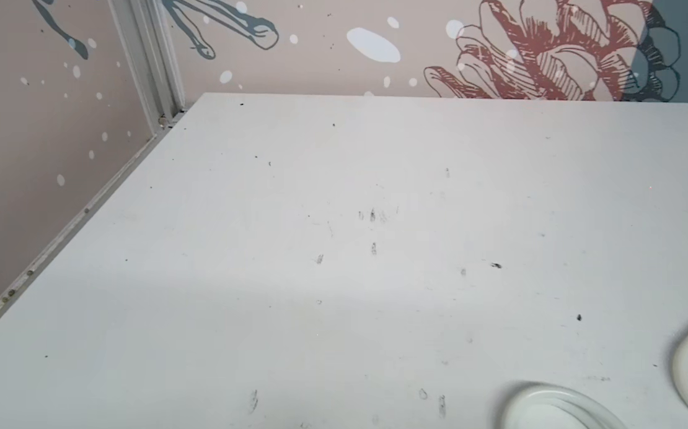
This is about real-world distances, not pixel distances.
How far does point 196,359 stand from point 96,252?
0.137 meters

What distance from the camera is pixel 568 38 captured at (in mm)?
473

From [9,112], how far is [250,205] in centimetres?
22.1

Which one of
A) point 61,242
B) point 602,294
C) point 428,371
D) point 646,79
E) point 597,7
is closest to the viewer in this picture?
point 428,371

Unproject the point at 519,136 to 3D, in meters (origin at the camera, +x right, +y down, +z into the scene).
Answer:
(0.169, -0.070, 0.422)

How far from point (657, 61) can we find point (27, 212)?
652 millimetres

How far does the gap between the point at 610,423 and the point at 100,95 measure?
0.520 meters

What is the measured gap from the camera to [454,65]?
1.644ft

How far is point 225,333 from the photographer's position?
0.822ft

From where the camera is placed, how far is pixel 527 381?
0.734 feet

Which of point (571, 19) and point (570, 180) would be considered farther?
point (571, 19)

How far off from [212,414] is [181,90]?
1.472 ft

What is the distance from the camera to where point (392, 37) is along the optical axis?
1.616ft

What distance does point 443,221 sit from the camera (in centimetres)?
32.6

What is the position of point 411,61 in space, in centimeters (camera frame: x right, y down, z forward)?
(7.7, -16.6, 50.4)

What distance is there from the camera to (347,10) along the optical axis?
0.483 metres

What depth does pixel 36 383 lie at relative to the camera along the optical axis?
0.744 feet

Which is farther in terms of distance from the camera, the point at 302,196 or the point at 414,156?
the point at 414,156

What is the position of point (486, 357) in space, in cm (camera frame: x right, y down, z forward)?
(7.9, 7.5, 23.5)

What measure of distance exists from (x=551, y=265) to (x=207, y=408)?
233 mm

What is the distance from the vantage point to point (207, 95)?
52.5 cm

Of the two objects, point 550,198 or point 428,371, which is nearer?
point 428,371

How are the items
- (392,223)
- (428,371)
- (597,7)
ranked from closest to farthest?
(428,371)
(392,223)
(597,7)
